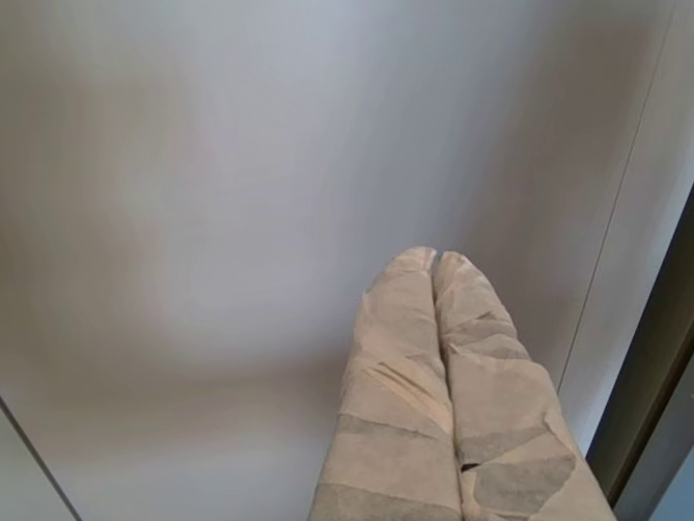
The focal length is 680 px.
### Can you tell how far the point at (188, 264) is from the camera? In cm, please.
That's 43 centimeters.

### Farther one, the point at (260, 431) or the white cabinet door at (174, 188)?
the point at (260, 431)

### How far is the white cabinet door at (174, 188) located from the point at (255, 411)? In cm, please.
Around 23 centimeters.

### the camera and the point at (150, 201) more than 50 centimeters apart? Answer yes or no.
No

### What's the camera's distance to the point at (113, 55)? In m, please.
About 0.34 meters from the camera.

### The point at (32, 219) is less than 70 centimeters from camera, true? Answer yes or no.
Yes

